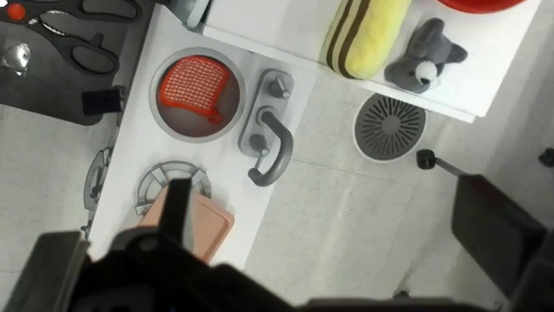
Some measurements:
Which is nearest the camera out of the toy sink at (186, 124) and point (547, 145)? the toy sink at (186, 124)
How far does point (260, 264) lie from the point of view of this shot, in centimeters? approximately 149 centimeters
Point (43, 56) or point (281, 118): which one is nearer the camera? point (43, 56)
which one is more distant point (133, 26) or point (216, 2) point (133, 26)
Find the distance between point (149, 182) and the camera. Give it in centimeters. approximately 82 centimeters
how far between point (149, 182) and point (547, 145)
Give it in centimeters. approximately 129 centimeters
